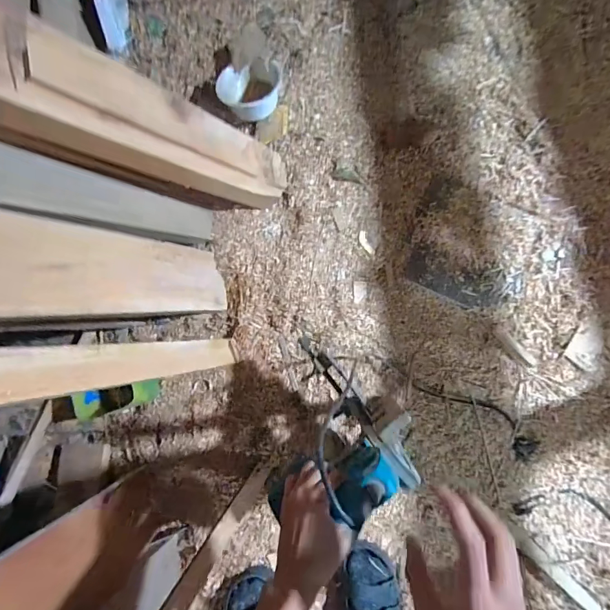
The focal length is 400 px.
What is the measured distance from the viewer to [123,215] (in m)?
0.613

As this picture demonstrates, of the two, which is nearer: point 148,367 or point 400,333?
point 148,367

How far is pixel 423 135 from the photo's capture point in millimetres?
860

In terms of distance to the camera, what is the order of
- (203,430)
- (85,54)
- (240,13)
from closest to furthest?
(85,54) < (203,430) < (240,13)

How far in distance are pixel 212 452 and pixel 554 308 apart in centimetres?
74.0

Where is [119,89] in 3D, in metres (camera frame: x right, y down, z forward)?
(-0.238, -0.277, 0.511)

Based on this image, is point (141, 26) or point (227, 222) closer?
point (227, 222)

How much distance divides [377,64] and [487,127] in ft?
0.914

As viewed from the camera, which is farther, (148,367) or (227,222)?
(227,222)

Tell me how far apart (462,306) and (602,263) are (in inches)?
11.55

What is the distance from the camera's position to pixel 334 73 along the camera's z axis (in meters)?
0.866

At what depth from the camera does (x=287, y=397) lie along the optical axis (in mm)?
780

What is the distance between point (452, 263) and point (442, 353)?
18.5cm

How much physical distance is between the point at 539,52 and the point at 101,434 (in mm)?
1234

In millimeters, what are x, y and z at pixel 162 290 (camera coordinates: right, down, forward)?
(-230, -23, 642)

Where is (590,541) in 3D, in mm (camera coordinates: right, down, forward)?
(557, 461, 776)

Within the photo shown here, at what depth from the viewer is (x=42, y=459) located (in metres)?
0.827

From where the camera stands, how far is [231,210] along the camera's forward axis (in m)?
0.812

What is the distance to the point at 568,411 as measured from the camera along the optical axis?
79.3cm

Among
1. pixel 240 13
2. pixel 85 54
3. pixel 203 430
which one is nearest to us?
pixel 85 54

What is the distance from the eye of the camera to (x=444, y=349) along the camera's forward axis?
815 mm

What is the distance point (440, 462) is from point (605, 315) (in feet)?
1.457

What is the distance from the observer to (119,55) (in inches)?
34.70
